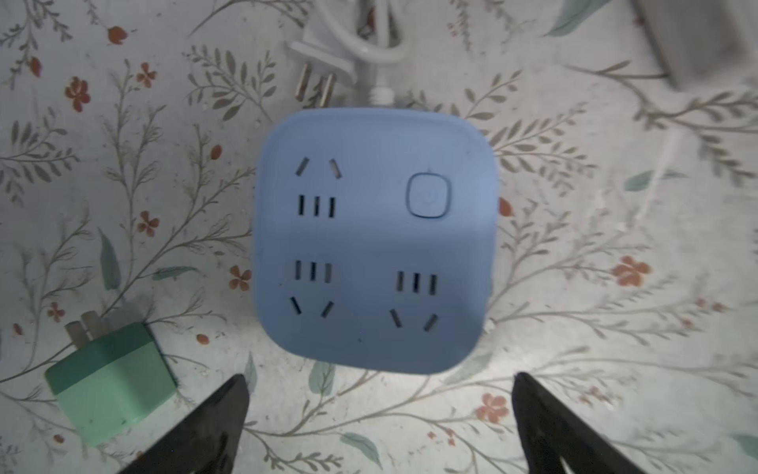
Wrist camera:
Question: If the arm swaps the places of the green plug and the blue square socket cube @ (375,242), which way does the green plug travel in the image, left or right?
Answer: right

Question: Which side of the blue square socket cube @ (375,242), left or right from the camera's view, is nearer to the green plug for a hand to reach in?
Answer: left

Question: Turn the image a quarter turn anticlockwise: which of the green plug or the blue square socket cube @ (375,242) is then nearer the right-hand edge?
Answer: the green plug

